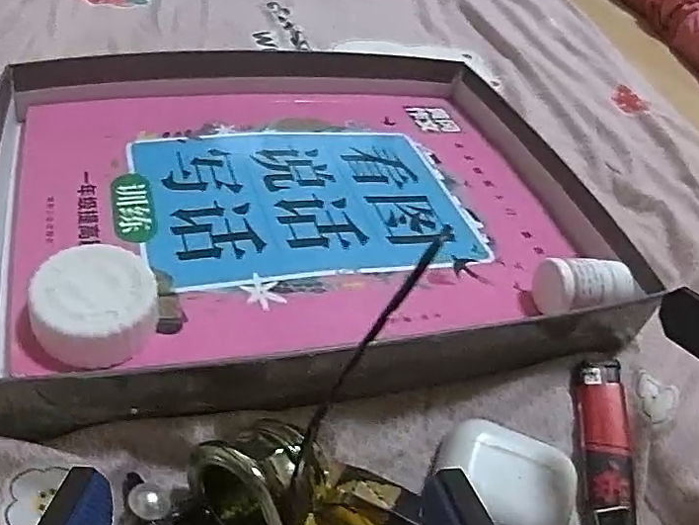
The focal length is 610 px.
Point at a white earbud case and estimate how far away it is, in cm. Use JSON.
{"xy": [505, 478], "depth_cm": 21.1}
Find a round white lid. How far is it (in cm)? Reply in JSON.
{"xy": [92, 307], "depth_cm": 21.4}
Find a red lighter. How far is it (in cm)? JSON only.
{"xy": [602, 443], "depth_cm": 22.9}
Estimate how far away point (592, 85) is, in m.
0.491
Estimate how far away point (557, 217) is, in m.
0.322
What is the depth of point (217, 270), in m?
0.262
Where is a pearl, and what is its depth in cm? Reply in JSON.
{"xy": [148, 501], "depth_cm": 18.8}
